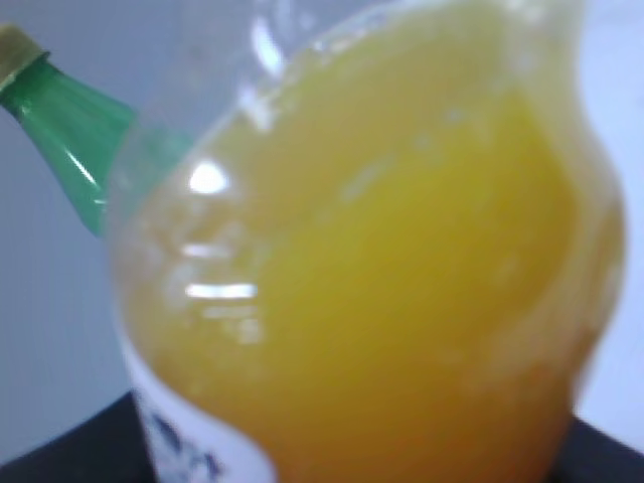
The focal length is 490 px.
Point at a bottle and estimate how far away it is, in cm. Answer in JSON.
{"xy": [76, 126], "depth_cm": 20.3}
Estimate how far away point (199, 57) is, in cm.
32.9
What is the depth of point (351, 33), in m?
0.353
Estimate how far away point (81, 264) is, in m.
0.352
